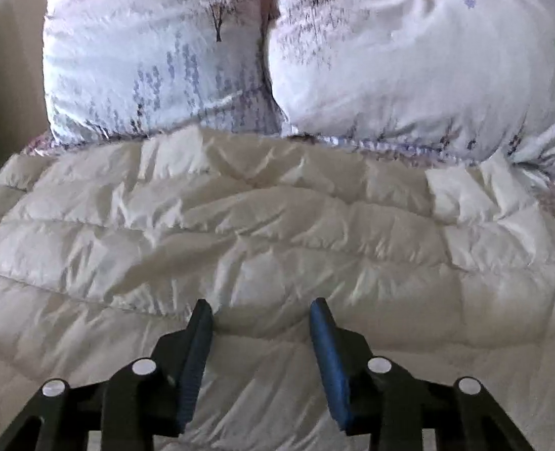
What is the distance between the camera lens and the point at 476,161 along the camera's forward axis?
0.34 metres

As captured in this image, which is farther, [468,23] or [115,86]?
[115,86]

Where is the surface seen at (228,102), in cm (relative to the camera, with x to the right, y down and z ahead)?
(-6.0, -15.6, 36.8)

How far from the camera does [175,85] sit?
0.36 metres

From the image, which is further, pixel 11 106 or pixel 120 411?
pixel 11 106

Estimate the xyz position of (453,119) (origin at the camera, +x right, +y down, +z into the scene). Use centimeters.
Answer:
(20.5, -12.3, 30.3)

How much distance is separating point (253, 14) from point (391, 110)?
0.21 metres

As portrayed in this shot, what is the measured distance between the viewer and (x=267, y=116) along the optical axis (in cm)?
38.6

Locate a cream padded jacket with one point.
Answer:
(243, 236)

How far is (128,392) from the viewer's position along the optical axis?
65 millimetres

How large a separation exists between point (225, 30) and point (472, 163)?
0.35 metres

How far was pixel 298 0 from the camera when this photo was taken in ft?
1.00

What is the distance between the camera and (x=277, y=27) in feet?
1.09

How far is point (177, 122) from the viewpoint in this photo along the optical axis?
0.38 m

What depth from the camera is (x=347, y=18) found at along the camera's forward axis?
11.42 inches

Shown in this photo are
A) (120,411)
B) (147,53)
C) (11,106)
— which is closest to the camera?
(120,411)

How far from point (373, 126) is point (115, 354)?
33.3cm

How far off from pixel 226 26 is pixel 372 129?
0.22 m
